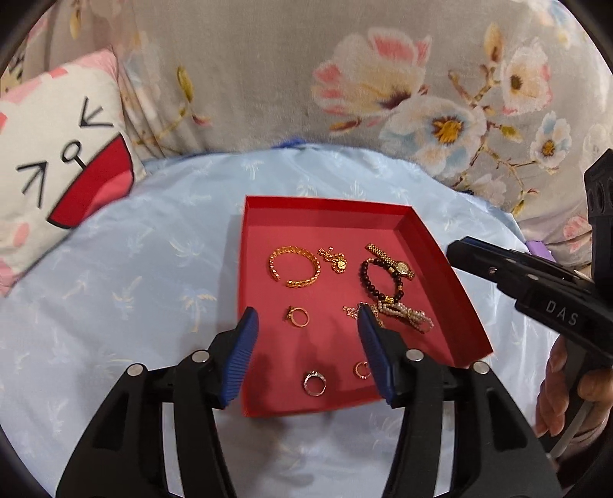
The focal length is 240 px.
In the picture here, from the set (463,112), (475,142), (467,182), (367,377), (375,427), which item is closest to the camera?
(375,427)

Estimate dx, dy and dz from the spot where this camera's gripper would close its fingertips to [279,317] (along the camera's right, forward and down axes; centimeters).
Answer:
(-2.7, 9.8, 3.4)

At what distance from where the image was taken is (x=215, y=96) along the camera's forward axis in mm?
319

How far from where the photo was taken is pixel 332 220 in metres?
0.33

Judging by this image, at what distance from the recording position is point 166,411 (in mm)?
136

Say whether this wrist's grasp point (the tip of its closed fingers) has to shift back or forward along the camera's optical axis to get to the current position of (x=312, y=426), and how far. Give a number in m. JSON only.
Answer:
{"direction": "forward", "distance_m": 0.026}

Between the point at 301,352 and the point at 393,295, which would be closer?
the point at 301,352

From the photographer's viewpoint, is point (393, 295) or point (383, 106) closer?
point (393, 295)

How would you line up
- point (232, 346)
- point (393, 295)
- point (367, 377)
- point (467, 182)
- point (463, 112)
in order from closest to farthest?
point (232, 346)
point (367, 377)
point (393, 295)
point (463, 112)
point (467, 182)

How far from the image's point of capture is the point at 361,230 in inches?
13.57

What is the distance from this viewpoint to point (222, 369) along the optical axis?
69 millimetres

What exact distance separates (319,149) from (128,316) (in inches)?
15.48

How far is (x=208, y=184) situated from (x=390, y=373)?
0.36 m

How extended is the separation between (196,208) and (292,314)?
20.2cm

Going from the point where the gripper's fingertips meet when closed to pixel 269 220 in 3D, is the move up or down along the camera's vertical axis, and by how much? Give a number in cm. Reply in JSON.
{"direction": "up", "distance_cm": 7.3}

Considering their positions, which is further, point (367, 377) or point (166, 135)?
point (166, 135)

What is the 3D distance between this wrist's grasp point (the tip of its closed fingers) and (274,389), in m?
0.10

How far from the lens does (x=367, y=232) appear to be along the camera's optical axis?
345mm

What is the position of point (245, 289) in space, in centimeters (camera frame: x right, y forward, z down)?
(-6.4, 23.7, 4.2)

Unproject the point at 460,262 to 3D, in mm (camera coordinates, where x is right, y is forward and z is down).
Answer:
(105, 136, 9)

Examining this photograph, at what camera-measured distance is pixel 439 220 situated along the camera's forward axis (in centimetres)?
36.7

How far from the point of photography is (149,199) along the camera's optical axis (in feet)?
0.93

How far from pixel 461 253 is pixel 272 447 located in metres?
0.20

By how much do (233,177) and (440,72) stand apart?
39.5 cm

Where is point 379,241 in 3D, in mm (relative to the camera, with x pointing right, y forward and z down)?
(107, 335, -11)

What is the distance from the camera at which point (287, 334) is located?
21.7 centimetres

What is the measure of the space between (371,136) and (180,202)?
344 millimetres
